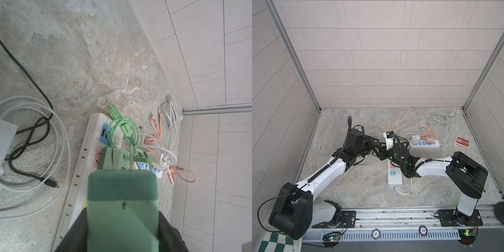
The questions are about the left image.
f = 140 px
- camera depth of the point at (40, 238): 7.4 inches
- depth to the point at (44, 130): 7.8 inches
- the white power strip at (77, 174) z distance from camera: 8.8 inches
